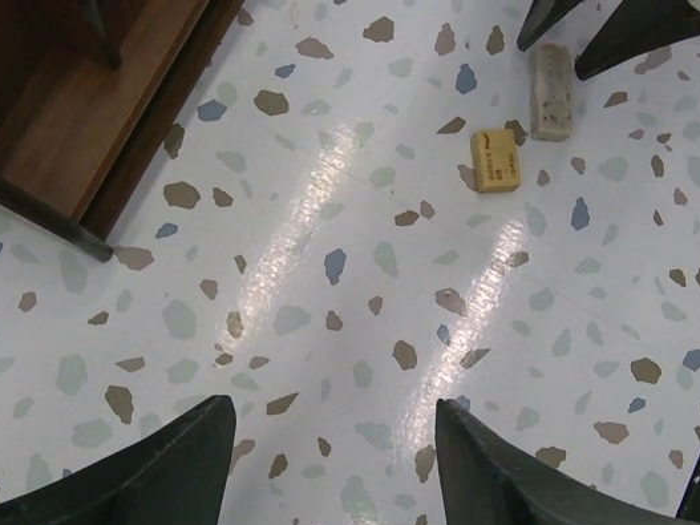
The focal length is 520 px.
- What's the distance from the claw tips to the tan eraser located at (549, 59)? Answer in centimeters. Digits only.
= 25.7
- Along the tool's pointing axis, how far past the tip is the wooden organiser located at (56, 96)? Answer in centimeters. Digits only.
= 14.2
- State the lateral offset of the wooden organiser located at (56, 96) with respect to the gripper tips. Answer in centimeters.
= left: 12.4
